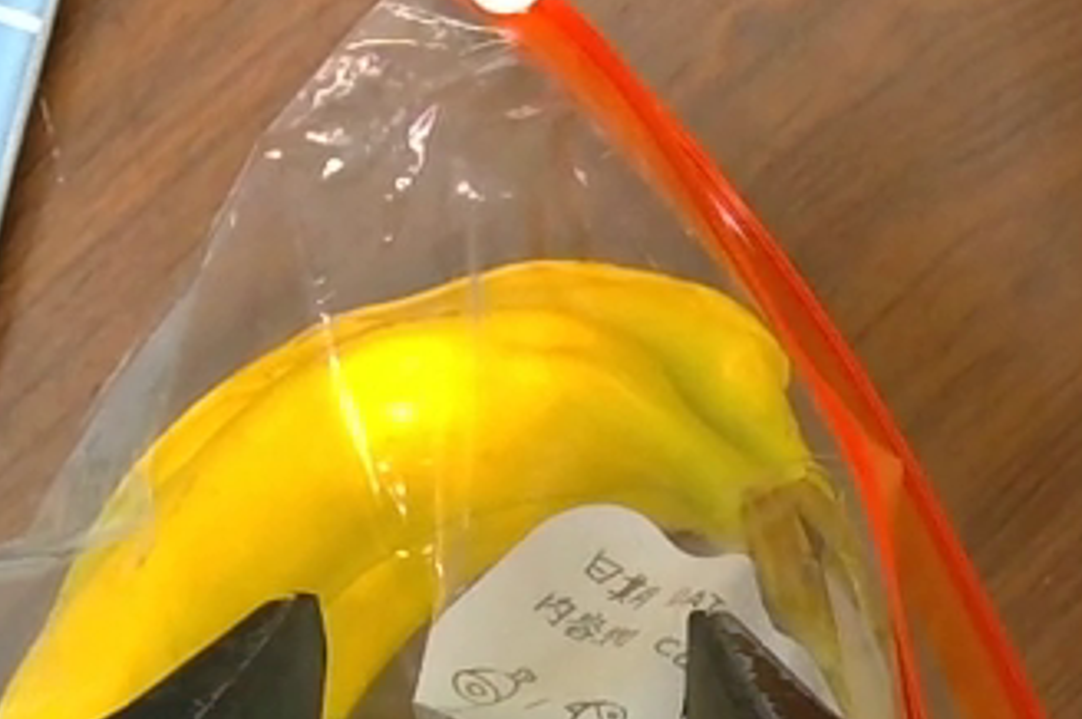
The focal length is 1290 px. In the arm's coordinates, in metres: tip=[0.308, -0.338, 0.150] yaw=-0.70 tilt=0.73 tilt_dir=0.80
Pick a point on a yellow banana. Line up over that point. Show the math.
Yellow banana: pixel (390, 446)
Going straight down, the gripper lands at: (492, 544)
Error right in the picture: about -0.016 m
Error up in the picture: about 0.013 m
Picture right, in the arm's axes = (cos(yaw), sin(yaw)) = (cos(-0.70), sin(-0.70)) = (0.765, -0.644)
Picture up, in the arm's axes = (-sin(yaw), cos(yaw)) = (0.644, 0.765)
Move = error right * picture right + error up * picture up = -0.016 * (0.765, -0.644) + 0.013 * (0.644, 0.765) = (-0.004, 0.020) m
New position = tip + move = (0.308, -0.338) + (-0.004, 0.020) = (0.304, -0.318) m
Distance to move = sqrt((-0.004)^2 + 0.020^2) = 0.02040 m
Lined up already (within 0.02 m)? 0.02040 >= 0.02, so no
